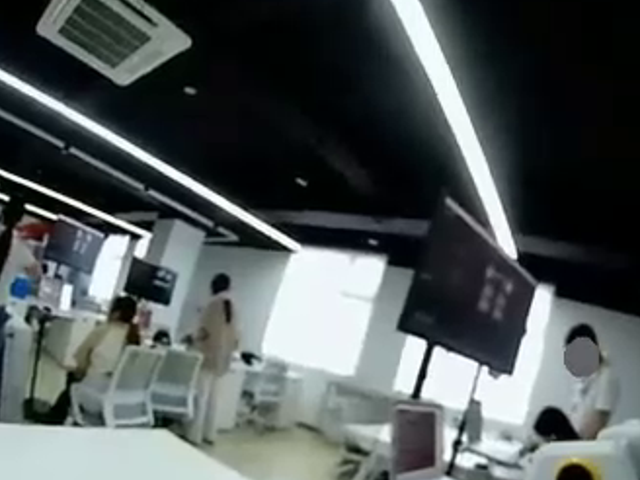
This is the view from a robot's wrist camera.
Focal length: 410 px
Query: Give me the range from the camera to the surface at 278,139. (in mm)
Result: 3483 millimeters
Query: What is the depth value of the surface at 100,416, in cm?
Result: 230.5 centimeters
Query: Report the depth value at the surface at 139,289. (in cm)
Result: 357.4 centimeters
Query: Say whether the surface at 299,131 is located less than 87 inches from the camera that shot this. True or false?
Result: false
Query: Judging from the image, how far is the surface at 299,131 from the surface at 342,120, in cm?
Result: 44.0 centimeters
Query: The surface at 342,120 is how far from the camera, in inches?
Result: 117.3 inches
